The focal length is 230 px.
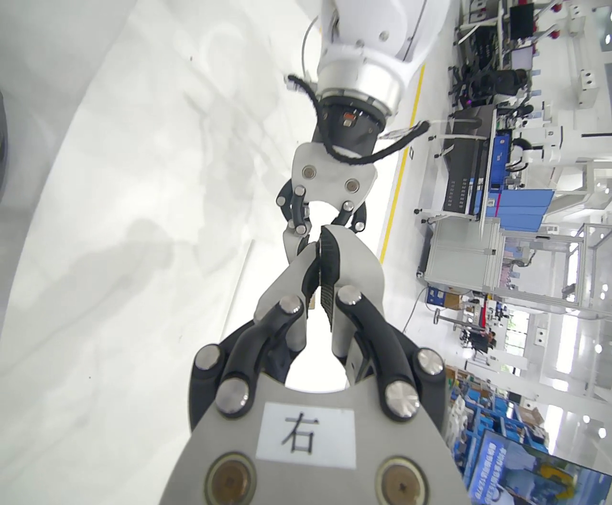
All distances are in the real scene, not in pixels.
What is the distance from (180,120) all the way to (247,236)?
0.542 ft

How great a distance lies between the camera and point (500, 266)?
2630 millimetres

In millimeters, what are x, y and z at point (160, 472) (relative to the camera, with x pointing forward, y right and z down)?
(263, -199, 306)

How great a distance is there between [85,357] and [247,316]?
19.0 cm

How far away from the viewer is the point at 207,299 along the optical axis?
11.63 inches

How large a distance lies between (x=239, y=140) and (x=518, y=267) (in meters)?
3.738

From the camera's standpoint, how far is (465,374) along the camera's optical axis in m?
5.109

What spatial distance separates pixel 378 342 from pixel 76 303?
0.936ft

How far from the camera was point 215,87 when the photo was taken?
27.4 cm

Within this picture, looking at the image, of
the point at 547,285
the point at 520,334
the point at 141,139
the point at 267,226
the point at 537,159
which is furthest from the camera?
the point at 520,334

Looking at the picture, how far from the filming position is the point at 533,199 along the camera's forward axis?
5223 millimetres

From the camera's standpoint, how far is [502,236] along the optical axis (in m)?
2.708

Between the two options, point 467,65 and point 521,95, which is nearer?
point 521,95

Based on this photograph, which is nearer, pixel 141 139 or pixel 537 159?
pixel 141 139

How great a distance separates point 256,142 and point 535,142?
4.755 m

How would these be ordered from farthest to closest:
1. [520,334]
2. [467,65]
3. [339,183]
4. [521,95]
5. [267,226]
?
[520,334] > [467,65] > [521,95] > [267,226] > [339,183]

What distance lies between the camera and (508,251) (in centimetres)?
275.1

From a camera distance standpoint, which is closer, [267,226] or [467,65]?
[267,226]

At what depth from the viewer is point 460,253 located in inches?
115.75

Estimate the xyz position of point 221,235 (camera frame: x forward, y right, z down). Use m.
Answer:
(0.302, -0.117, -0.009)

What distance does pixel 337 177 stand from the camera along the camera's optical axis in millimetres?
202

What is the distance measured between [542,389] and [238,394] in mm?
6860

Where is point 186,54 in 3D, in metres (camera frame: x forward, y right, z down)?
(0.245, -0.143, -0.219)
